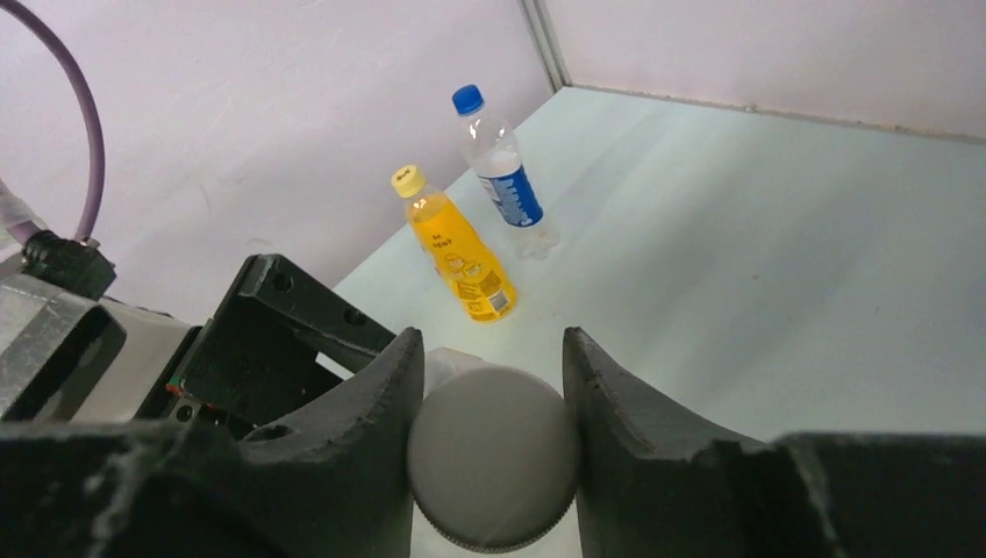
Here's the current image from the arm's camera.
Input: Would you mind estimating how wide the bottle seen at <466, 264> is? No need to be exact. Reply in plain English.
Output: Just about 5 centimeters.
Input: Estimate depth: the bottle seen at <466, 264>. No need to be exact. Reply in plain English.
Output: Roughly 54 centimeters.
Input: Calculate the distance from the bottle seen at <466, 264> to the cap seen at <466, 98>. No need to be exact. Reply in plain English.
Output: Looks like 17 centimeters.
